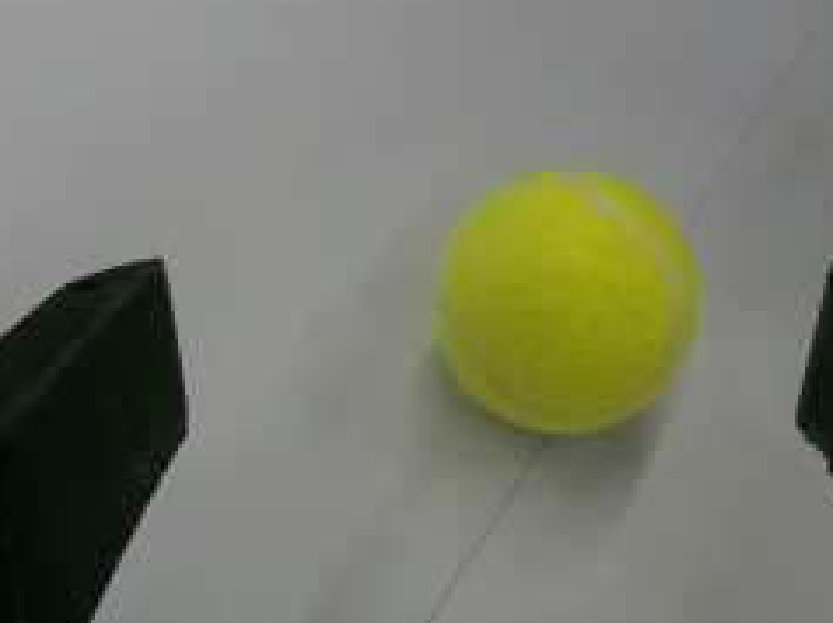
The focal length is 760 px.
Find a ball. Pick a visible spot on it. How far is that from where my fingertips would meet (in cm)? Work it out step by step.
Where the fingertips would meet: at (477, 334), depth ≈ 10.8 cm
Ball: at (568, 299), depth ≈ 16.4 cm
Forward = object depth - fingertip depth = 16.4 - 10.8 = 5.6 cm
Right of the fingertips ≈ 2.2 cm
Down from the fingertips ≈ -1.0 cm
Straight-line distance = √(forward² + right² + down²) = √(5.6² + 2.2² + (-1.0)²) = 6.1 cm
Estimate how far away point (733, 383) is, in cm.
23.6
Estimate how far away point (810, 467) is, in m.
0.224
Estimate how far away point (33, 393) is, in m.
0.070
